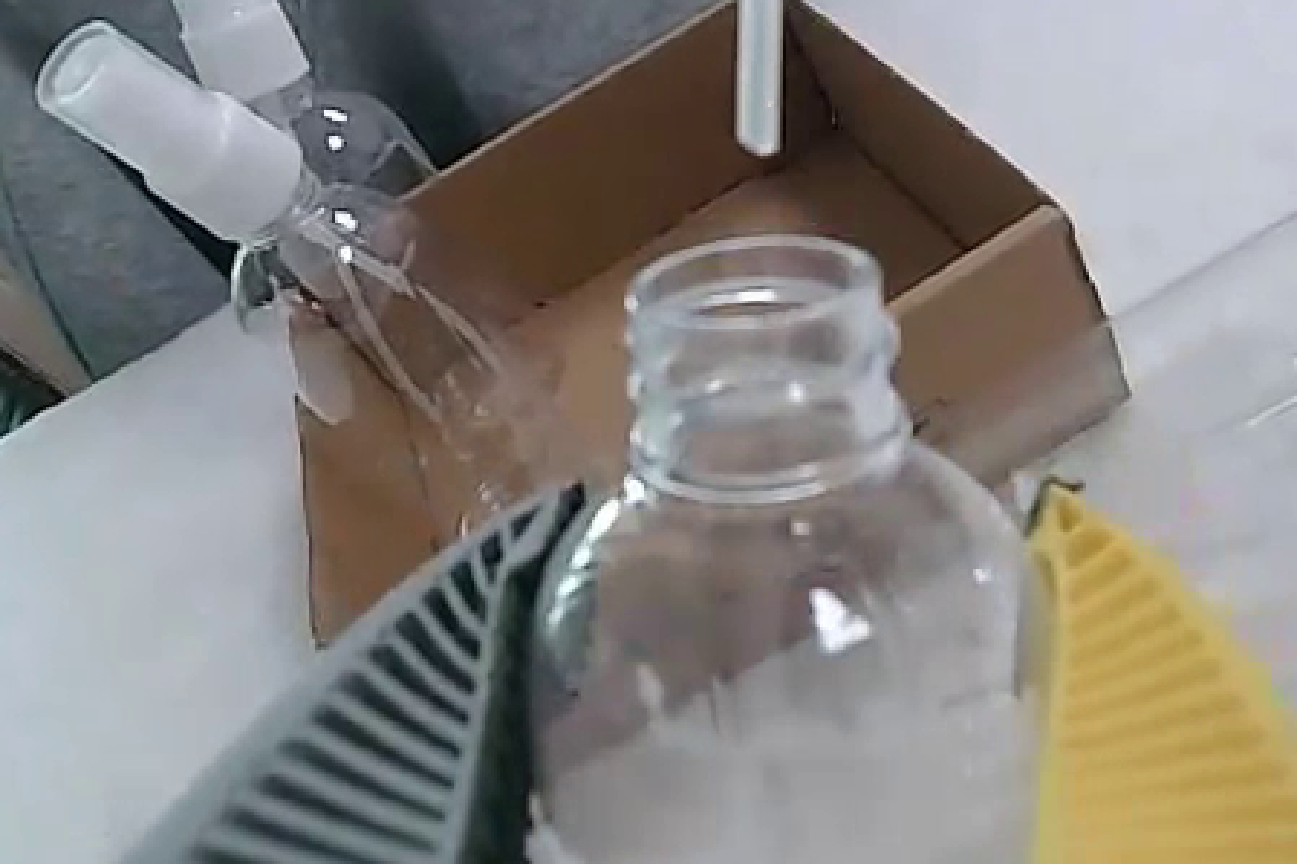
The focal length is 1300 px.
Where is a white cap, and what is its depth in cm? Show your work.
Location: (200, 148)
Endpoints: (143, 176), (197, 87)
Size in pixels = √((197 − 143)² + (176 − 87)²) = 104 px
Physical size ≈ 1.8 cm
Distance from the camera = focal length × physical size ÷ size in pixels = 1300 × 1.8 ÷ 104 = 22.5 cm
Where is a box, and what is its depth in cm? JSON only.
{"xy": [631, 174], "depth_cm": 36.4}
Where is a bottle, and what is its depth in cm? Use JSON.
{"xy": [790, 602], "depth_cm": 10.0}
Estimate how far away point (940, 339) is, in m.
0.24
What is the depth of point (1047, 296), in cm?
23.9
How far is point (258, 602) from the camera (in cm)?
32.3
